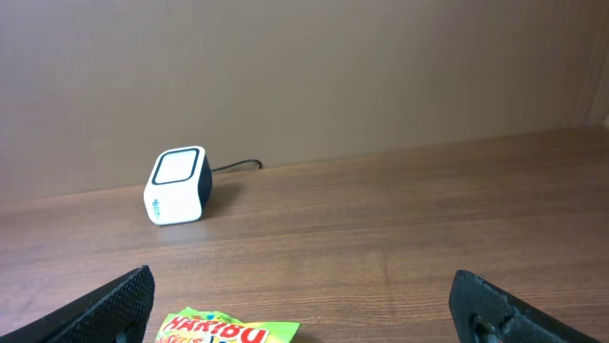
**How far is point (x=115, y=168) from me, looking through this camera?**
Seen from the camera, point (x=115, y=168) lies at a depth of 25.9 in.

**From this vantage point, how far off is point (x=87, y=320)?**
The depth at point (x=87, y=320) is 2.6 in.

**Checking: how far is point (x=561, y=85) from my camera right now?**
Judging by eye, point (x=561, y=85) is 22.2 in from the camera.

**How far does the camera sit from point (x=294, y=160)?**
Measured from the camera, point (x=294, y=160) is 25.3 in away.

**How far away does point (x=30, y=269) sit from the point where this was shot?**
Along the camera's viewing axis, point (x=30, y=269) is 17.7 in out.

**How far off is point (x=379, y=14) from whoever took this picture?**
The z-distance from the camera to point (x=379, y=14) is 20.4 in.

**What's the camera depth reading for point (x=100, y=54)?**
From the viewpoint of this photo, point (x=100, y=54) is 21.8 in away.

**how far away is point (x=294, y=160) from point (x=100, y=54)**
The real-world distance between point (x=100, y=54) and point (x=294, y=160) is approximately 16.0 in.

